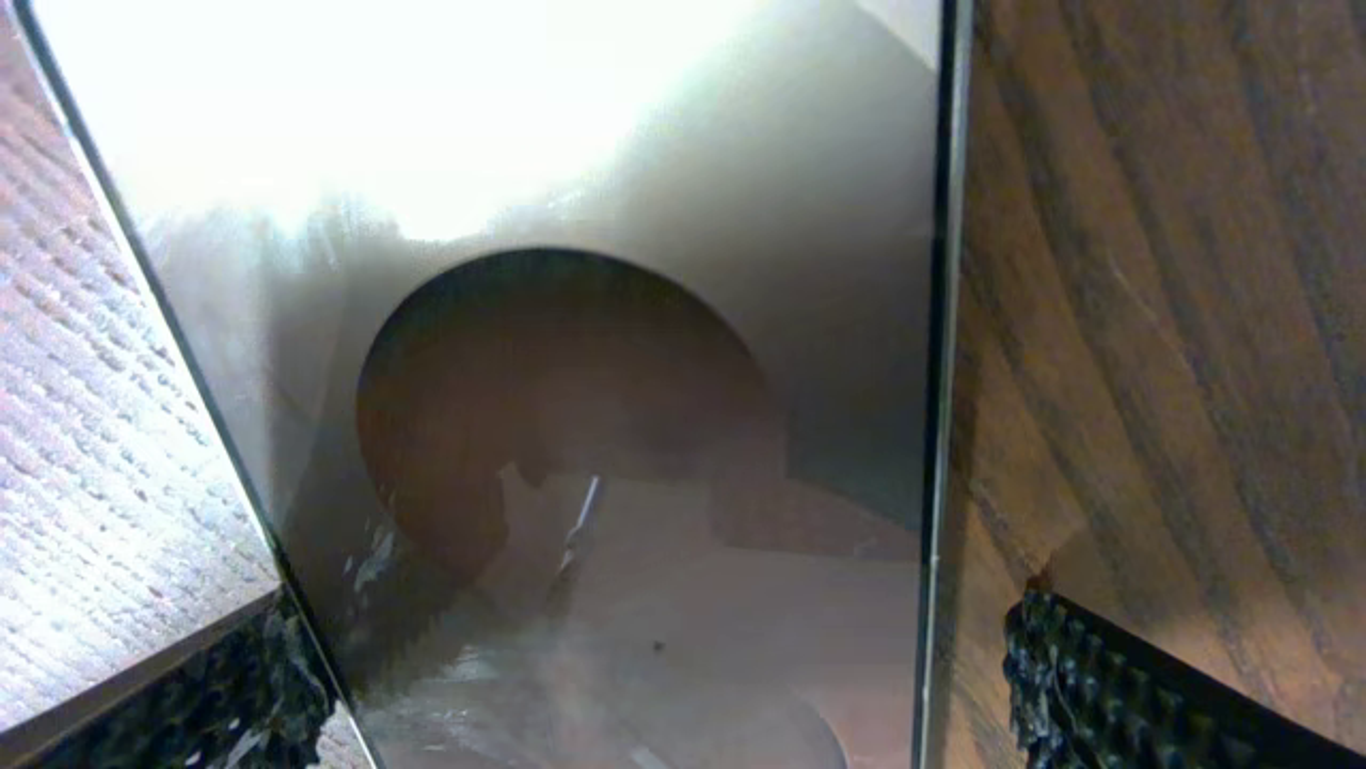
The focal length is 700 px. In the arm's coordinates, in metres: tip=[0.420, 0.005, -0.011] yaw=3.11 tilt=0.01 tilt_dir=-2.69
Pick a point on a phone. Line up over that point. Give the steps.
Phone: pixel (538, 236)
Where the gripper would land: (681, 627)
Error right in the picture ≈ -0.016 m
Error up in the picture ≈ 0.055 m
Picture right, in the arm's axes = (cos(yaw), sin(yaw)) = (cos(3.11), sin(3.11)) = (-1.000, 0.032)
Picture up, in the arm's axes = (-sin(yaw), cos(yaw)) = (-0.032, -1.000)
Move = error right × picture right + error up × picture up = -0.016 × (-1.000, 0.032) + 0.055 × (-0.032, -1.000) = (0.014, -0.056) m
New position = tip + move = (0.420, 0.005) + (0.014, -0.056) = (0.434, -0.051) m
Length of the move = √(0.014² + (-0.056)²) = 0.058 m
Lined up before the move (within 0.02 m)? 0.058 ≥ 0.02, so no
